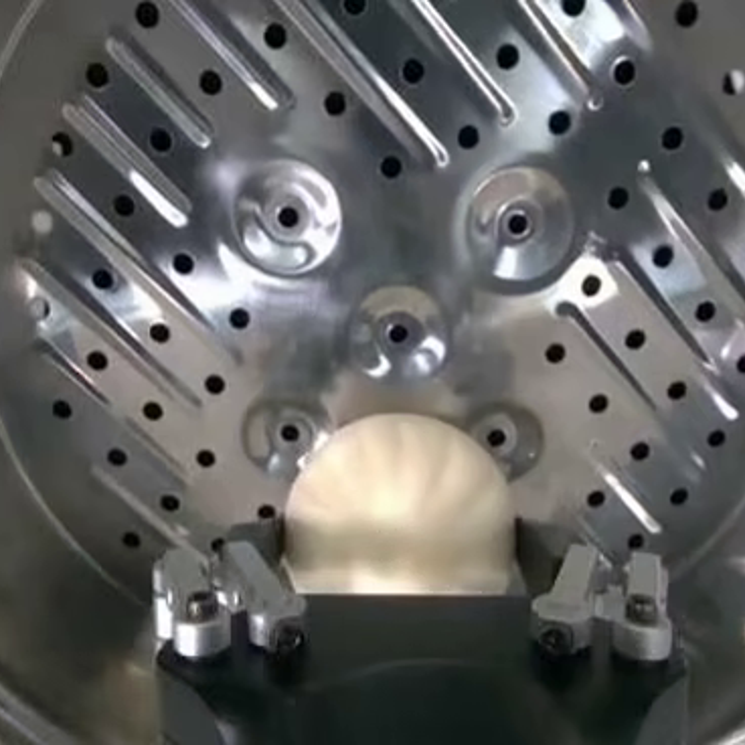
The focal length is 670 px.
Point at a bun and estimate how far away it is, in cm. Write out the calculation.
Position in the image: (397, 511)
Edges: (288, 504), (511, 504)
Size in the image = 511 − 288 = 223 px
Real size ≈ 7.8 cm
Distance from the camera = focal length × real size ÷ size in the image = 670 × 7.8 ÷ 223 = 23.4 cm
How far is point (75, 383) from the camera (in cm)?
22.8
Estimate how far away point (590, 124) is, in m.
0.200
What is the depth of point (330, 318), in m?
0.221
